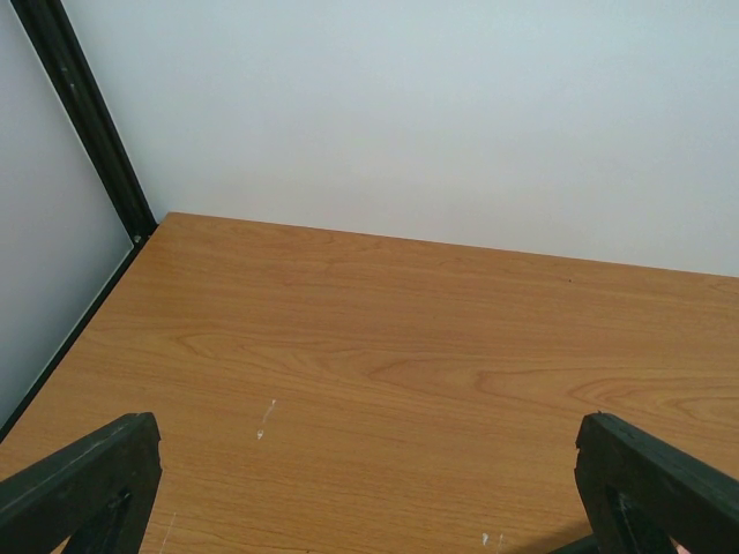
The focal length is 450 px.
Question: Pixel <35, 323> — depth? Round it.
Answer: 19 in

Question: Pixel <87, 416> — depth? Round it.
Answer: 16 in

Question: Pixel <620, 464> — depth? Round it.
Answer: 3 in

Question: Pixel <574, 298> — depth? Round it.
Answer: 21 in

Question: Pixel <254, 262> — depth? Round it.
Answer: 22 in

